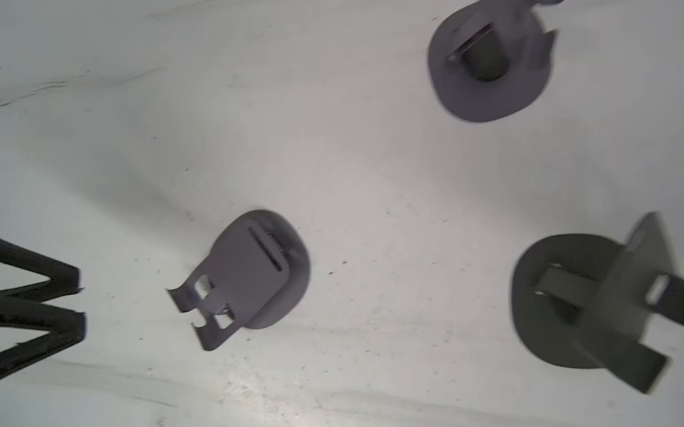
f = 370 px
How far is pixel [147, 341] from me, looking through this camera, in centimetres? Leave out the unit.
31.3
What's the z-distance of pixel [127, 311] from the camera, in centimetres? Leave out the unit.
32.3
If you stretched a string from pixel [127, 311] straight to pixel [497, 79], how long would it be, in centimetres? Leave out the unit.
34.3
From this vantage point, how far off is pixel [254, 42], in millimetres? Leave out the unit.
333
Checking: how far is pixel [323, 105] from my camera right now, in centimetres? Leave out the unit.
30.7
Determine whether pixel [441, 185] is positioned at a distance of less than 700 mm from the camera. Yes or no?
yes
